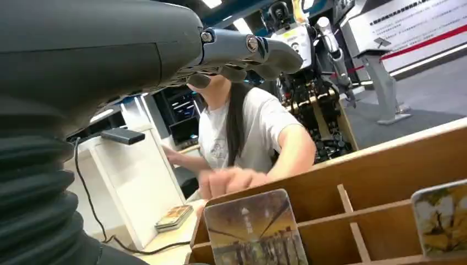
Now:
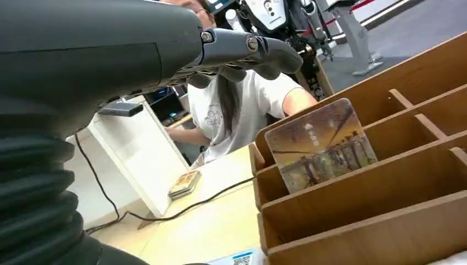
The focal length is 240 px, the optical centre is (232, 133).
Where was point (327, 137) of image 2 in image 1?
[261, 227]
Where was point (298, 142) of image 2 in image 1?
[233, 225]
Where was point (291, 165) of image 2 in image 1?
[223, 248]
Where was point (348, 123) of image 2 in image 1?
[283, 217]
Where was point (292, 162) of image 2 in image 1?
[225, 245]
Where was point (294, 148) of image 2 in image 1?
[229, 230]
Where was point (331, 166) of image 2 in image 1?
[262, 259]
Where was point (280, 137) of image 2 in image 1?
[217, 216]
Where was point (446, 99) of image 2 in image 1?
[385, 213]
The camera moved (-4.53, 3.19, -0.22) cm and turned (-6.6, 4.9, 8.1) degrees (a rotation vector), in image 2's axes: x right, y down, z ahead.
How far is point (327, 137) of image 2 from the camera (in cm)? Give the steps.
Same point in image 1: (261, 227)
Lens distortion: small
Without the rotation = (261, 227) rotated by (6.6, -4.9, -8.1) degrees = (250, 192)
Disparity in x = 250 - 327 = -77 px
Pixels from centre = 250 - 232 = 18 px
Depth = (focal length * move right - pixels from centre * move ahead) / disparity = (240 * (-4.53) - 18 * (-0.22)) / (-77) = (-1087.2 - (-3.96)) / (-77) = -1083.24 / (-77) = 14.1 cm
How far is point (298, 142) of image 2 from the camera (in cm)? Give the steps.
Same point in image 1: (233, 225)
Lens distortion: small
Without the rotation = (233, 225) rotated by (6.6, -4.9, -8.1) degrees = (223, 195)
Disparity in x = 223 - 298 = -75 px
Pixels from centre = 223 - 232 = -9 px
Depth = (focal length * move right - pixels from centre * move ahead) / disparity = (240 * (-4.53) - (-9) * (-0.22)) / (-75) = (-1087.2 - 1.98) / (-75) = -1089.18 / (-75) = 14.5 cm
